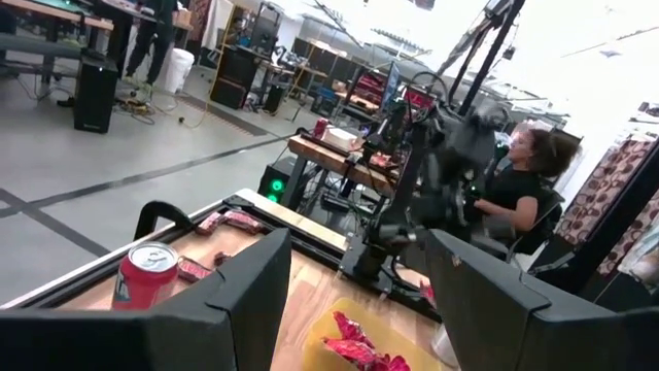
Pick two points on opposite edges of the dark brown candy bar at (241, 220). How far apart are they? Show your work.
Real span ~ 9.1 cm
Endpoints: (224, 213), (261, 229)
Apparent span = sqrt((261 - 224)**2 + (229 - 213)**2) = 40 px
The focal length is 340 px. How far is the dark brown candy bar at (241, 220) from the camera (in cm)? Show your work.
Distance = focal length * real span / apparent span = 340 * 9.1 / 40 = 77.3 cm
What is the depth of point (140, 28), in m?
4.063
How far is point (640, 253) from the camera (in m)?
2.309
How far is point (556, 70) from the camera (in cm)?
438.3
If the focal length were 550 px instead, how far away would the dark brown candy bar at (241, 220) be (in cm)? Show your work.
Distance = focal length * real span / apparent span = 550 * 9.1 / 40 = 125.1 cm
